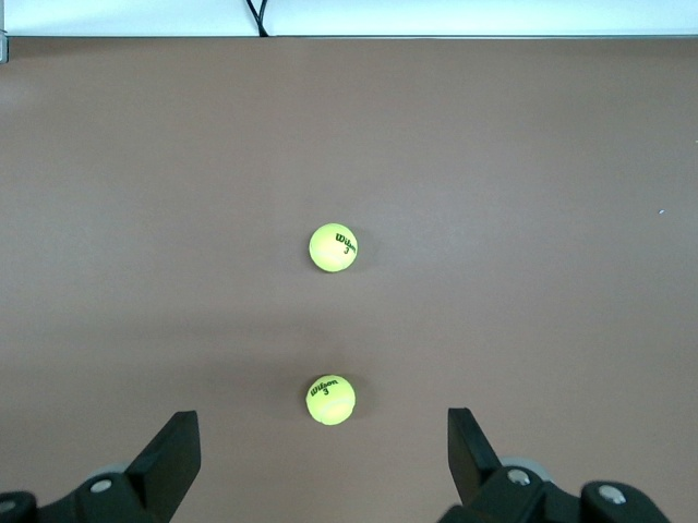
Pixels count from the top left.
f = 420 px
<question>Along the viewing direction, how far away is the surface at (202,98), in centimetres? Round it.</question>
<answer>64 centimetres</answer>
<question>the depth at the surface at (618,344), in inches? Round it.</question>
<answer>25 inches</answer>
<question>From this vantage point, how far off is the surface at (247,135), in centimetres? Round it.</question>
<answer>64 centimetres</answer>
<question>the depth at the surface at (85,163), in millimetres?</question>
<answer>635 millimetres</answer>
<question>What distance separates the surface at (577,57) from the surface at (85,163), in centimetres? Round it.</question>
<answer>77 centimetres</answer>
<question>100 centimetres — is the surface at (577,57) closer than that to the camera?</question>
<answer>yes</answer>
